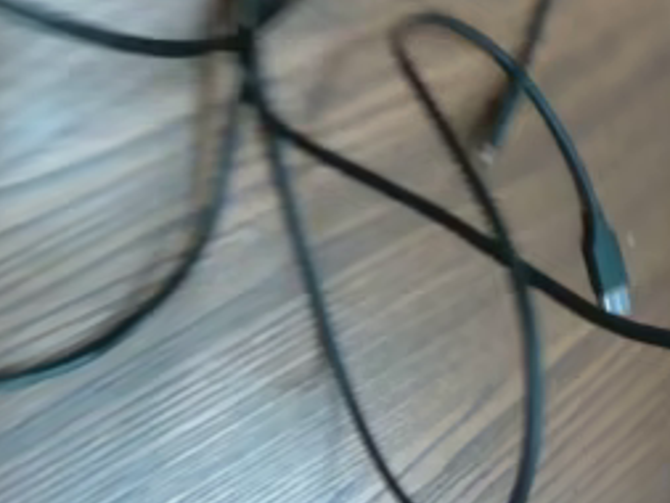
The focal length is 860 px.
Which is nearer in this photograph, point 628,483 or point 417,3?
point 417,3

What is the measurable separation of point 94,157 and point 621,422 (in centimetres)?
25.8

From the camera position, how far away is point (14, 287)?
0.897 feet

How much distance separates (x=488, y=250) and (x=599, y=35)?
0.099m

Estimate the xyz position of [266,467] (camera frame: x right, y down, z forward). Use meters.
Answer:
(-0.026, 0.080, 0.319)

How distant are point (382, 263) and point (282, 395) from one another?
0.062 m

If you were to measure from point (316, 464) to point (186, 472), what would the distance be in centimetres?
5.1

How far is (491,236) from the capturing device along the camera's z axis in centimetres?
34.5

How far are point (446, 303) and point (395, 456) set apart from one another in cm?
6.4

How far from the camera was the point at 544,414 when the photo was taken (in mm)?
369

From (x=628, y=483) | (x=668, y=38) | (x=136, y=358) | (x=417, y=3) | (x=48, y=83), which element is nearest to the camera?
(x=48, y=83)

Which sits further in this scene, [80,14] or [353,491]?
[353,491]

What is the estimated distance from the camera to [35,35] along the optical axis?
0.871ft

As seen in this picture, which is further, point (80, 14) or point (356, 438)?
point (356, 438)

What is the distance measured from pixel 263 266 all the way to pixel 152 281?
40 millimetres

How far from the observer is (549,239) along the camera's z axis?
35.7 cm

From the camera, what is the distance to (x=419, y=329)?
0.338 m

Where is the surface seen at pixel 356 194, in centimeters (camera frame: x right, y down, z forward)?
(0.8, -2.1, 31.8)

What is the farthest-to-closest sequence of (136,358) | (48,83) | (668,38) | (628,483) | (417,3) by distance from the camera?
(628,483) → (668,38) → (417,3) → (136,358) → (48,83)

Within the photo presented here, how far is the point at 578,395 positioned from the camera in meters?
0.376

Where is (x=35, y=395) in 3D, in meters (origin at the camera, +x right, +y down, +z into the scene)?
(-0.099, 0.048, 0.281)

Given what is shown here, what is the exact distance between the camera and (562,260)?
361 millimetres

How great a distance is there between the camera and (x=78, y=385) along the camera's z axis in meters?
0.286
